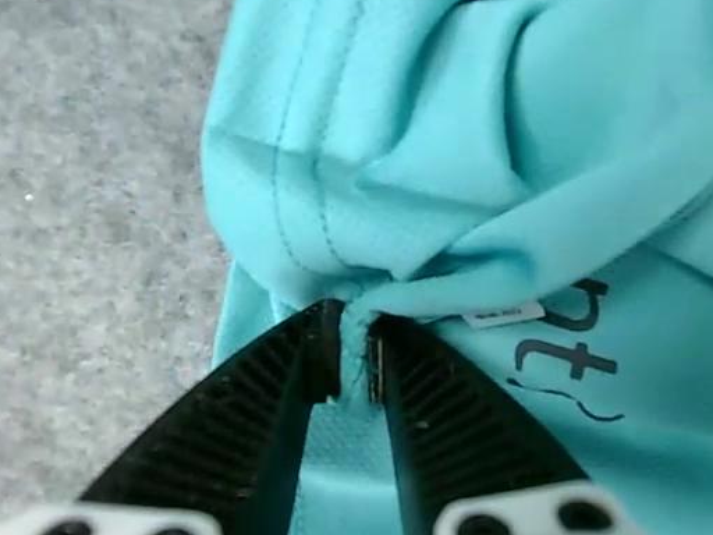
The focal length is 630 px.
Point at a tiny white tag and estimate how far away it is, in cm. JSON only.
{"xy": [528, 311], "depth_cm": 11.4}
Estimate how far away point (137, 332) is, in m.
0.127
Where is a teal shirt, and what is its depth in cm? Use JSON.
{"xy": [492, 99], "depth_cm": 10.5}
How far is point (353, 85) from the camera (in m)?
0.109
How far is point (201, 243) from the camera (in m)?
0.122
